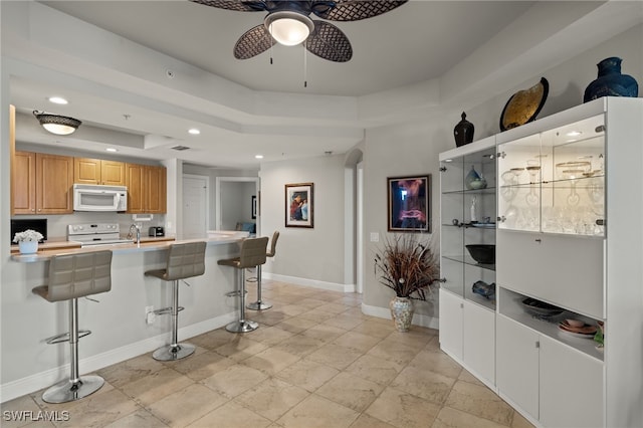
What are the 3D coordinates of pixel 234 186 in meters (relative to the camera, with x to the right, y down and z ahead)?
(-2.50, -0.80, 9.34)

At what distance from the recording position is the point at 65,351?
279cm

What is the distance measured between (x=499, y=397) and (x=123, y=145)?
597cm

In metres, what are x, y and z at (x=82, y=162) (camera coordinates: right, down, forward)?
(-4.00, -0.87, 5.43)

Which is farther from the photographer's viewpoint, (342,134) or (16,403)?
(342,134)

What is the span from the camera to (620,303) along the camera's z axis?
1.75 meters

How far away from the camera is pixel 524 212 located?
2.47 m

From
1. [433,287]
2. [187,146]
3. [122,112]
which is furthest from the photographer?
[187,146]

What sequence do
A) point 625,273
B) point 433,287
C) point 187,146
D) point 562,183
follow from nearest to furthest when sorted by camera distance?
point 625,273
point 562,183
point 433,287
point 187,146

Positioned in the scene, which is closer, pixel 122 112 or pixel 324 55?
pixel 324 55

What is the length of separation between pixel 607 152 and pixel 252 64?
2864 millimetres

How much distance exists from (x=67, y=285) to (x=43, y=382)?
907 millimetres

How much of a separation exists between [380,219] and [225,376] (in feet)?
8.82

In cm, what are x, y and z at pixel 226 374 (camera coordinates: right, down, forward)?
(-85, 143, 289)

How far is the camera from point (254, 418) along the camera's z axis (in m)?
2.28

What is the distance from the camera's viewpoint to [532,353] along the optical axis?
2.21 metres

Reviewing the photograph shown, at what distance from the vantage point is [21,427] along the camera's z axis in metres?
2.18

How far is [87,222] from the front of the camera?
5668 millimetres

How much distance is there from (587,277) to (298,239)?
499 cm

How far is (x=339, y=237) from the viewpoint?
593 cm

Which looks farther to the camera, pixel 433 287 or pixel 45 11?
pixel 433 287

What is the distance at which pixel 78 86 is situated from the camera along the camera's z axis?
2.84 metres

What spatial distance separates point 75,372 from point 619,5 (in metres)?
4.53
